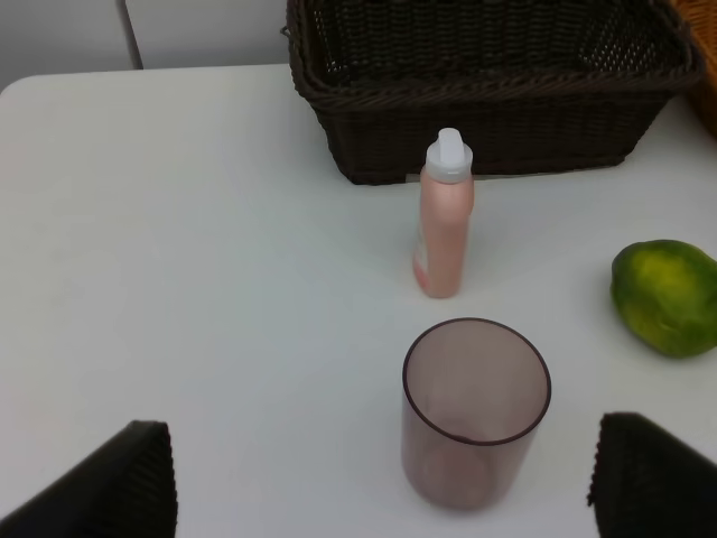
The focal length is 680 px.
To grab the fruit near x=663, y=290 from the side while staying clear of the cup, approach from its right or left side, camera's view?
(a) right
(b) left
a
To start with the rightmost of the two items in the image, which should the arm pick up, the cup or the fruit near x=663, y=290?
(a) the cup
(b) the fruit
b
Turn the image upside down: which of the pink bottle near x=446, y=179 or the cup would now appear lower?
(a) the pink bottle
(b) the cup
a
